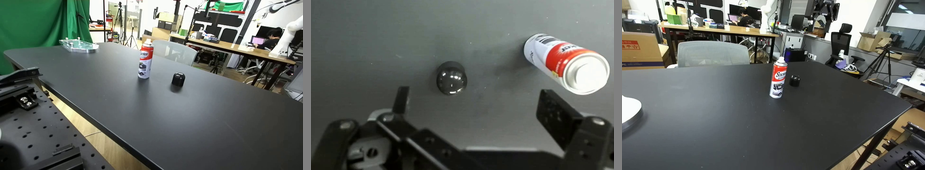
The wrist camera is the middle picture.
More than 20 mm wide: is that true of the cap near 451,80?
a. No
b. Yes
b
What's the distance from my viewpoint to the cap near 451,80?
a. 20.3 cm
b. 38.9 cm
b
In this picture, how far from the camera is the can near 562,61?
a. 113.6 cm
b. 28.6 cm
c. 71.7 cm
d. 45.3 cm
b
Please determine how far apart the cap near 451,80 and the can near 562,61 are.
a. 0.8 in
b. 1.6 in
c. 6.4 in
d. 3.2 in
c
